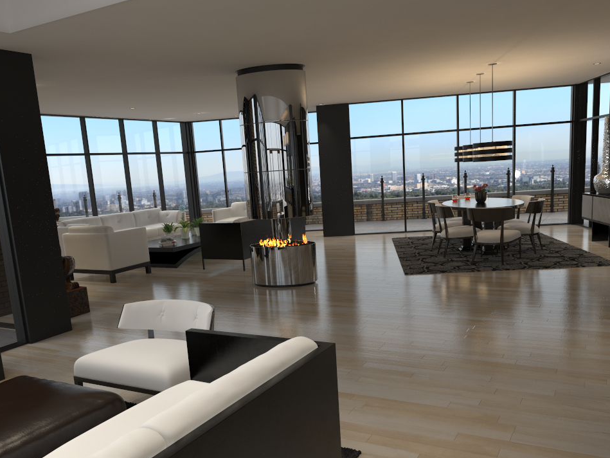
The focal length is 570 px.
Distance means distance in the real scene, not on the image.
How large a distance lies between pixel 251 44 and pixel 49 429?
4.37m

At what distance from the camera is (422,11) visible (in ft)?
16.5

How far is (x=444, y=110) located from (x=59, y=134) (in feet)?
24.6

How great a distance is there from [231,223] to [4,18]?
4496 millimetres

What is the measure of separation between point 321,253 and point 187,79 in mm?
3850

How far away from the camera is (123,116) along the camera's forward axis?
11573 mm

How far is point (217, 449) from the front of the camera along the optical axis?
170cm

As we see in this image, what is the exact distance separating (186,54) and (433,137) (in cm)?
700

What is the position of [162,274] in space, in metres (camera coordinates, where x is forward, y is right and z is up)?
(8.83, -2.24, -0.72)

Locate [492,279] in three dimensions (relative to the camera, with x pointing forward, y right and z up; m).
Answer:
(7.00, 2.31, -0.62)

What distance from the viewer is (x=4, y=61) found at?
208 inches

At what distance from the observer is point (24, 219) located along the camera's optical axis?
5.39m

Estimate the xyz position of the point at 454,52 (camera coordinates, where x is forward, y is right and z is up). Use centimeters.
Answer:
(707, 180, 211)

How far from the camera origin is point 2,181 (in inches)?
207

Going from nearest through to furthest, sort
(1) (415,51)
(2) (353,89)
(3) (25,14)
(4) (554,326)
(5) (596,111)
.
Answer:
(3) (25,14) → (4) (554,326) → (1) (415,51) → (2) (353,89) → (5) (596,111)

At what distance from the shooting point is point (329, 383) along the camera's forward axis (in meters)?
2.40

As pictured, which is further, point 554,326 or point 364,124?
point 364,124

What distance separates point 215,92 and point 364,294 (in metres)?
4.33

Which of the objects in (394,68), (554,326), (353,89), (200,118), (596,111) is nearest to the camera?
(554,326)

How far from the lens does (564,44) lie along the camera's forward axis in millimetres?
7081

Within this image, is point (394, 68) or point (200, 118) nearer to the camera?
point (394, 68)

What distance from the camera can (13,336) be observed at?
17.6 feet

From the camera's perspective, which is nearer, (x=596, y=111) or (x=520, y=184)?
(x=596, y=111)
